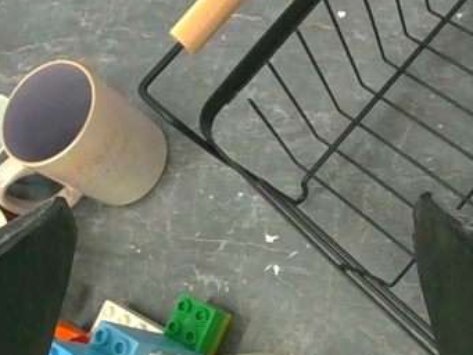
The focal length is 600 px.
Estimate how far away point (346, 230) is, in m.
0.449
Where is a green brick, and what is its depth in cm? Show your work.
Pixel: (196, 329)
Edges: (172, 313), (222, 337)
Size in the image = sqrt((222 - 172)^2 + (337 - 313)^2) = 55 px
Physical size: about 4.0 cm
Distance = focal length * physical size / size in the image = 600 * 4.0 / 55 = 43.6 cm
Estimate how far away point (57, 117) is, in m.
0.478
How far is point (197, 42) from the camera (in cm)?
31.1
